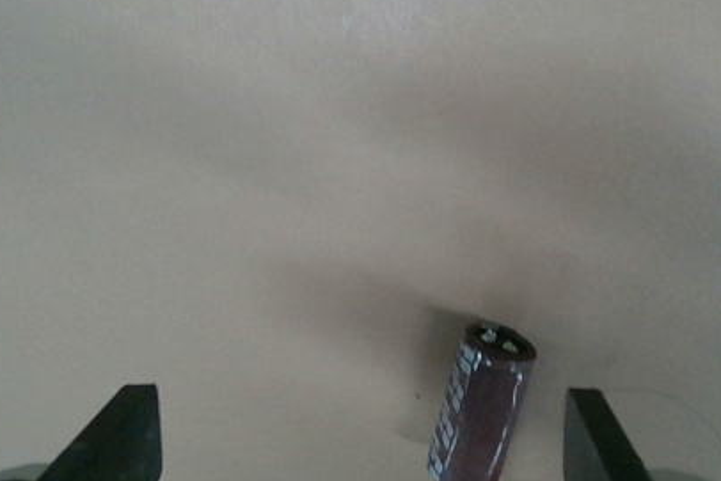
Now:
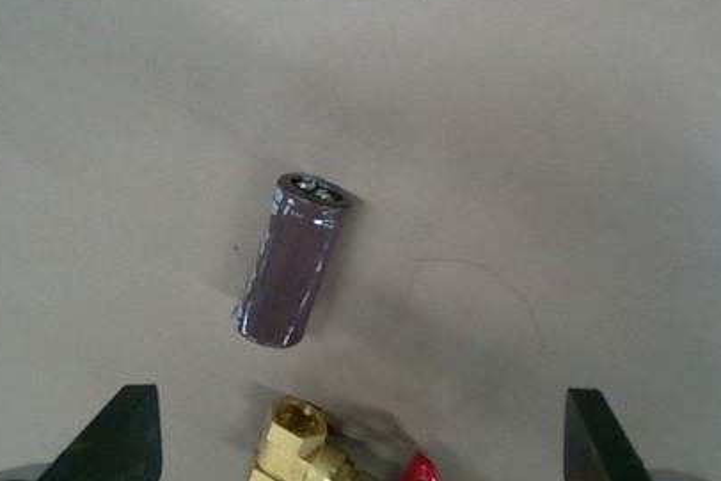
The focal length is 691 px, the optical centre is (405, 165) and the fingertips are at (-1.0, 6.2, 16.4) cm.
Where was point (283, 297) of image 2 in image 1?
[477, 447]
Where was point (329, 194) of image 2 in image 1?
[513, 345]
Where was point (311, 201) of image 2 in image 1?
[498, 356]
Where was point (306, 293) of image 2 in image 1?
[500, 442]
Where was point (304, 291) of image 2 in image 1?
[498, 440]
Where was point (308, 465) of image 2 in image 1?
out of view
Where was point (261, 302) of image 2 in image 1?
[456, 453]
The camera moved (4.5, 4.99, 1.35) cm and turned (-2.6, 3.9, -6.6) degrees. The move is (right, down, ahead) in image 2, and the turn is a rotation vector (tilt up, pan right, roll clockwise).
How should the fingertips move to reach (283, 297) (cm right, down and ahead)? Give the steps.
Match in image 1: (477, 447)
Lens distortion: small
With the camera's turn undone = (477, 447) rotated by (2.6, -3.9, 6.6) degrees = (399, 414)
Shift in y = 414 − 297 = 117 px
Pixels from centre = 414 − 165 = 249 px
Depth = (focal length × move down − pixels from centre × move ahead) / shift = (691 × 4.99 − 249 × 1.35) / 117 = (3448.09 − 336.15) / 117 = 3111.94 / 117 = 26.6 cm
Right of the camera = (x − centre x) × depth / focal length = (283 − 405) × 26.6 / 691 = -4.7 cm
Down from the camera = (y − centre y) × depth / focal length = (297 − 165) × 26.6 / 691 = 5.1 cm
From the fingertips = (right, down, depth) − fingertips = (-4.7, 5.1, 26.6) − (-1.0, 6.2, 16.4) = (-3.7, -1.1, 10.2) cm
Between the fingers? no
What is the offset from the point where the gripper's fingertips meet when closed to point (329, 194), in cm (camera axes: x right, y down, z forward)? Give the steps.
Match in image 1: (513, 345)
Lens distortion: small
With the camera's turn undone = (513, 345) rotated by (2.6, -3.9, 6.6) degrees = (445, 319)
Shift in y = 319 − 194 = 125 px
Pixels from centre = 319 − 165 = 154 px
Depth = (focal length × move down − pixels from centre × move ahead) / shift = (691 × 4.99 − 154 × 1.35) / 125 = (3448.09 − 207.9) / 125 = 3240.19 / 125 = 25.9 cm
Right of the camera = (x − centre x) × depth / focal length = (329 − 405) × 25.9 / 691 = -2.8 cm
Down from the camera = (y − centre y) × depth / focal length = (194 − 165) × 25.9 / 691 = 1.1 cm
From the fingertips = (right, down, depth) − fingertips = (-2.8, 1.1, 25.9) − (-1.0, 6.2, 16.4) = (-1.8, -5.1, 9.5) cm
Between the fingers? no
